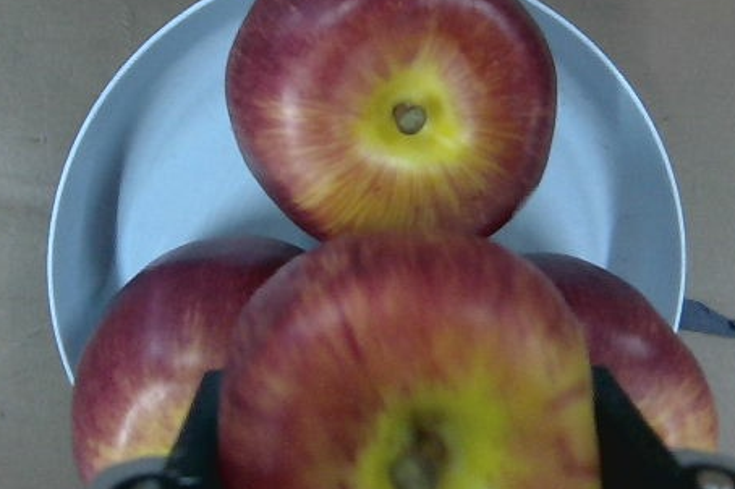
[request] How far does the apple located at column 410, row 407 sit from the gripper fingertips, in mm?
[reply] 53
